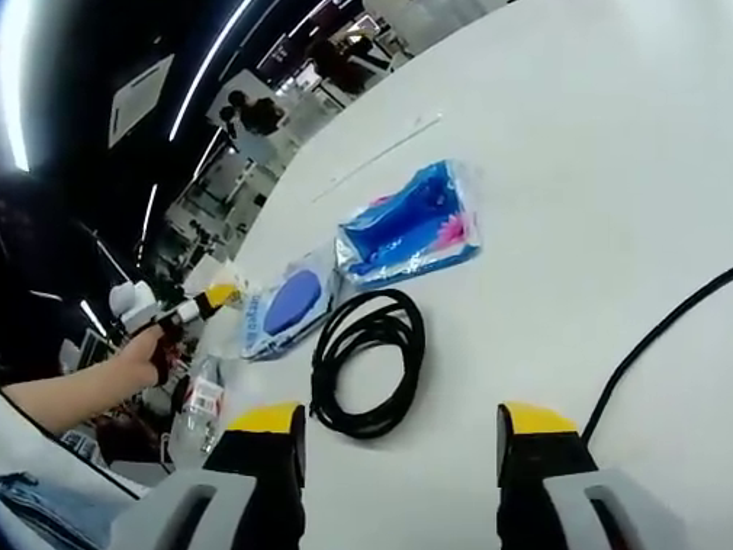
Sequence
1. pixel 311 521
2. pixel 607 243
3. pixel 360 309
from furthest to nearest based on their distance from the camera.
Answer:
pixel 360 309
pixel 311 521
pixel 607 243

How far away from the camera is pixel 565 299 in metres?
0.138

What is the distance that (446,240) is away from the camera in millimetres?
226

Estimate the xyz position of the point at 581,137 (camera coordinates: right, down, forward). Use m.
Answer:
(0.165, -0.109, 0.177)

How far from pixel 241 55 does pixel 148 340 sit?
548.1cm

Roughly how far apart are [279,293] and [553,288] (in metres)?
0.338

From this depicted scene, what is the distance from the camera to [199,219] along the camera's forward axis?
4.841 metres

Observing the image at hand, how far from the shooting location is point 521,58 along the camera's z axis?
1.005 feet

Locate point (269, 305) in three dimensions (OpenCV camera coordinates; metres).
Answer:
(-0.137, 0.043, 0.414)

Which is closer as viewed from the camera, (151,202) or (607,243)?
(607,243)

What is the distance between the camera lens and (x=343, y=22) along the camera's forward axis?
2.460 metres

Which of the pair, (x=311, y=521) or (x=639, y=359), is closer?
(x=639, y=359)

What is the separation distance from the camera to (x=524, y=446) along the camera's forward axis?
72 millimetres

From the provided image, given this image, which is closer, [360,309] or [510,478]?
[510,478]

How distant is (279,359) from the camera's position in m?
0.337

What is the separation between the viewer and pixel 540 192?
0.610 ft

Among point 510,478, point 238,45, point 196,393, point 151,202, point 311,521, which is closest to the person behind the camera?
point 510,478

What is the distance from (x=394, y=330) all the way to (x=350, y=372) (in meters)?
0.055

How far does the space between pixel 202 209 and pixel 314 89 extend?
326.4 centimetres

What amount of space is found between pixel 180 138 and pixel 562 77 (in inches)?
227.40

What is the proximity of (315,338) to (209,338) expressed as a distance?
499 millimetres

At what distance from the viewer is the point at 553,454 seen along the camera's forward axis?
0.209 ft

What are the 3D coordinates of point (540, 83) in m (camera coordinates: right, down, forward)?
(0.187, -0.213, 0.247)
